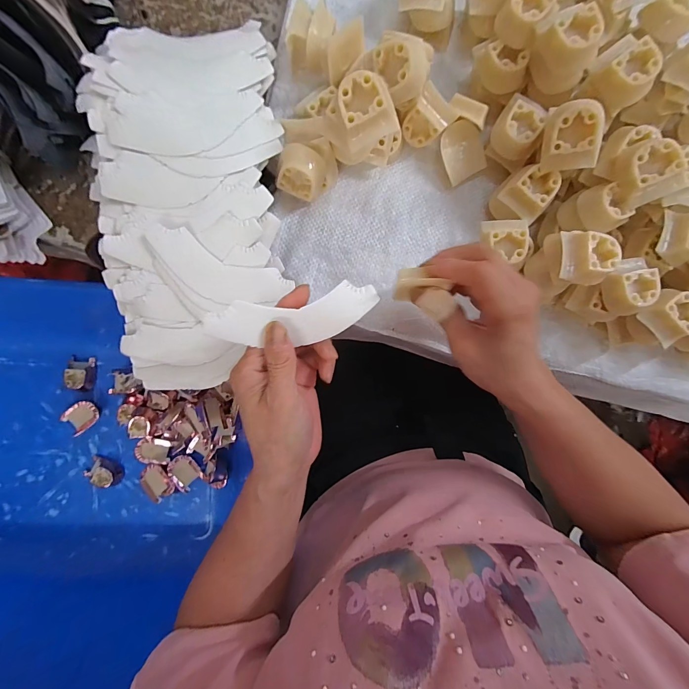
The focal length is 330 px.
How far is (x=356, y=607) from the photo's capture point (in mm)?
205

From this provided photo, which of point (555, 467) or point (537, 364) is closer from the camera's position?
point (537, 364)

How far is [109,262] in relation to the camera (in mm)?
265

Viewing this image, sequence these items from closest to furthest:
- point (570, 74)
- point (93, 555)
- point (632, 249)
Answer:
point (570, 74), point (632, 249), point (93, 555)

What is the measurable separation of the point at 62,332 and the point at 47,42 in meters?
0.401

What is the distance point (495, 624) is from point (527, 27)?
16.54 inches

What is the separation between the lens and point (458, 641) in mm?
187

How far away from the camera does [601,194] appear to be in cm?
26.5

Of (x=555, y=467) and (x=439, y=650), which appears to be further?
(x=555, y=467)

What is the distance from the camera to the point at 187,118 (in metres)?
0.254

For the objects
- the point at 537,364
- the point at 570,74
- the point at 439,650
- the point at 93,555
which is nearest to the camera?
the point at 439,650

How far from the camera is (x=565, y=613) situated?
190mm

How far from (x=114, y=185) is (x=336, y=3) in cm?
25.9

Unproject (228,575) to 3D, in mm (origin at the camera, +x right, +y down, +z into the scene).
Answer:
(-88, 175, 251)

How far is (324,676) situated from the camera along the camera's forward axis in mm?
179

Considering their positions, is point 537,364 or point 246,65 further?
point 246,65

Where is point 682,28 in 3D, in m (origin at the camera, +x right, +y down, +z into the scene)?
(0.279, -0.260, 0.274)

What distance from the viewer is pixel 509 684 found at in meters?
0.171

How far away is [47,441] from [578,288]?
2.467 ft

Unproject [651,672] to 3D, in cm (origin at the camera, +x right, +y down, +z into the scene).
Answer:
(15.4, 16.5, 16.6)

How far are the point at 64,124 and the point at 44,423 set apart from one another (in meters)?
0.479

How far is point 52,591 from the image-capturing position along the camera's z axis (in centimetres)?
52.7

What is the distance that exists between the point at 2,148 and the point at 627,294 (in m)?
0.524
